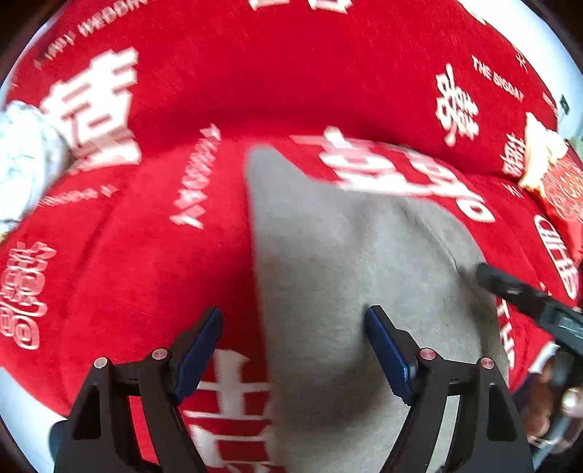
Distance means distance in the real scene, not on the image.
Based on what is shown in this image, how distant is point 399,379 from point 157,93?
509 mm

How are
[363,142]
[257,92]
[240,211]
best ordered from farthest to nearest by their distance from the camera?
[363,142]
[257,92]
[240,211]

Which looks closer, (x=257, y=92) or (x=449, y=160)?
(x=257, y=92)

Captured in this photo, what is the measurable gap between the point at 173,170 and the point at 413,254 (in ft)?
1.130

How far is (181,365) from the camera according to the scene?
67 mm

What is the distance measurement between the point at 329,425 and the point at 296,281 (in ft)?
0.273

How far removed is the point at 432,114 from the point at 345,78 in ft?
0.710

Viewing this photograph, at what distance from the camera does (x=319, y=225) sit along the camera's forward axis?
0.149 metres

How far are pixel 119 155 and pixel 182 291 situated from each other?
1.437ft

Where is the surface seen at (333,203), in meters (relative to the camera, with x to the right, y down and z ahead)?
(0.032, -0.036, 0.176)

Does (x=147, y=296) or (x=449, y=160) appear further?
(x=449, y=160)

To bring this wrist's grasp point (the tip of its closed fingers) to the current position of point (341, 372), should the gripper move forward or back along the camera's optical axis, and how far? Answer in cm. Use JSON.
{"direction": "back", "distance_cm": 2.9}

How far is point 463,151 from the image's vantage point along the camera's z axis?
42.5cm

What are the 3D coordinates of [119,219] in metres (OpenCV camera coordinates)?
(-0.238, -0.040, 0.238)

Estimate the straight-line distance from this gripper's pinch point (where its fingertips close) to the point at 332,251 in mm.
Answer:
42

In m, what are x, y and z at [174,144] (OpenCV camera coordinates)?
(-0.247, -0.217, 0.385)

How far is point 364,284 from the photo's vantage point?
0.426ft

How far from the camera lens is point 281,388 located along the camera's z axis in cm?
10.1

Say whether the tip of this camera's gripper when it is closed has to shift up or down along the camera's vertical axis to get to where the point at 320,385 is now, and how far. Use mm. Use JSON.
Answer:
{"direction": "down", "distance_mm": 35}

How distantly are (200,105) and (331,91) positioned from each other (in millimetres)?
240

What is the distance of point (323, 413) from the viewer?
9.3 cm

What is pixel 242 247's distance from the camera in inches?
8.10

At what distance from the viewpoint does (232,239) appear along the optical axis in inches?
8.32

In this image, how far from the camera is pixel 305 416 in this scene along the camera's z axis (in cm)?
9.3

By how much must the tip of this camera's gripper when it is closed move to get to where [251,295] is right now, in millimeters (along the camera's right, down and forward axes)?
(-34, 3, 46)

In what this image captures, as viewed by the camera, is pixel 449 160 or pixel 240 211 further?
pixel 449 160

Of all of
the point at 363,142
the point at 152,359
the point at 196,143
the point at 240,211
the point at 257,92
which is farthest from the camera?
the point at 363,142
